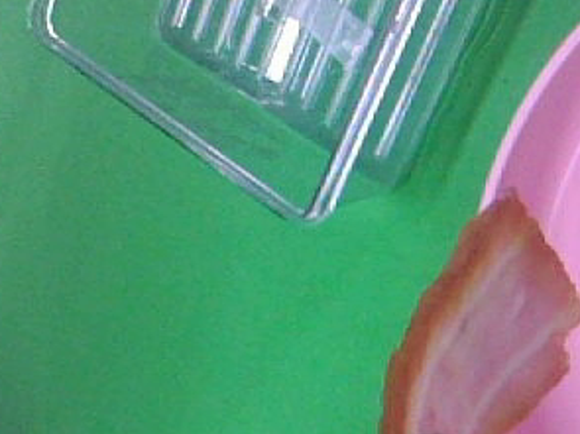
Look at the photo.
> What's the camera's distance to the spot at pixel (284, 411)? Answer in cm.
34.7
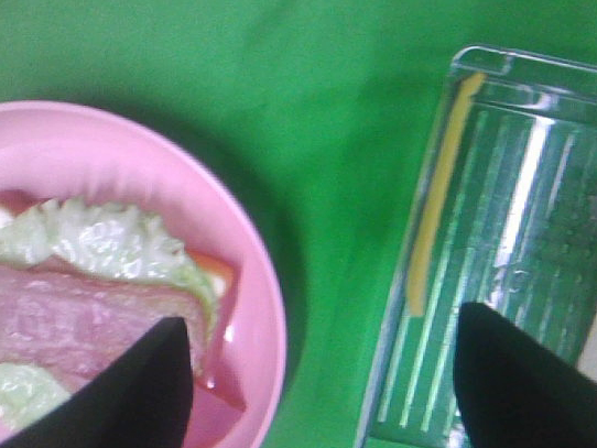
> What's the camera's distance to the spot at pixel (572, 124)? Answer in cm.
25.7
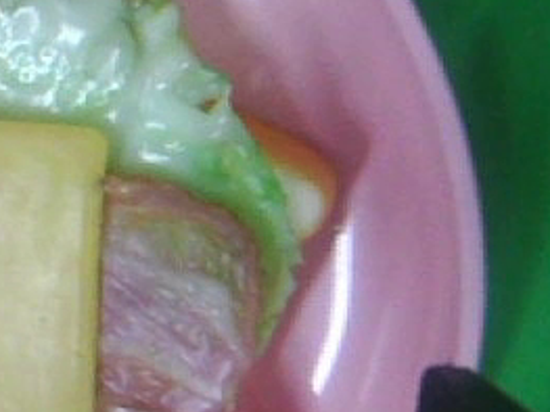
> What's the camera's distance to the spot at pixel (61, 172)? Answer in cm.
18.1
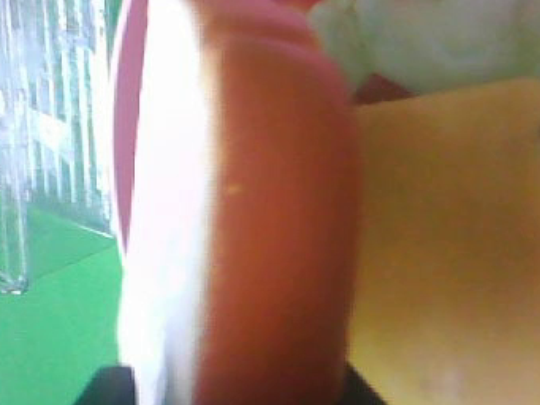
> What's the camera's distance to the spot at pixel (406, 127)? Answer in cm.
15.8
